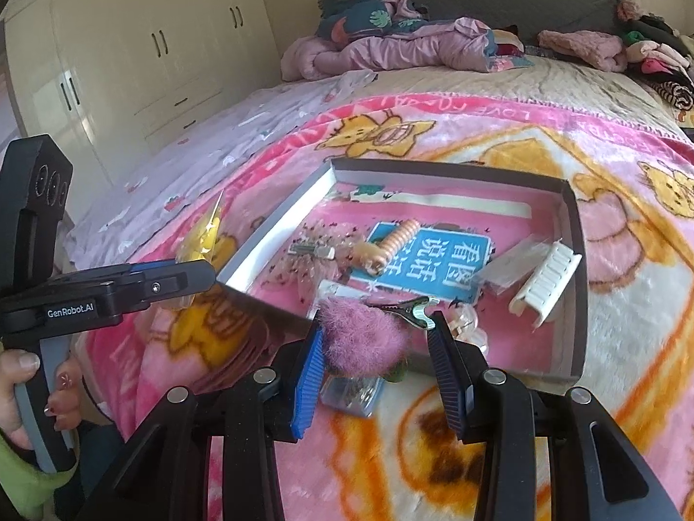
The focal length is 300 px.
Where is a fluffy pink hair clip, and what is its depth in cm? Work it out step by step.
Position in the image: (364, 334)
Edges: (322, 333), (408, 346)
Span in pixels = sqrt((408 - 322)^2 + (346 - 333)^2) = 87 px
Real span ≈ 3.1 cm
Depth = focal length * real span / span in pixels = 300 * 3.1 / 87 = 10.7 cm
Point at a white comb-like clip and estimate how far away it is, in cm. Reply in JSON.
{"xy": [547, 283], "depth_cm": 18.6}
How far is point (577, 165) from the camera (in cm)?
35.8
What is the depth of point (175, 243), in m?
0.393
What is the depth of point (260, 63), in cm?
226.4
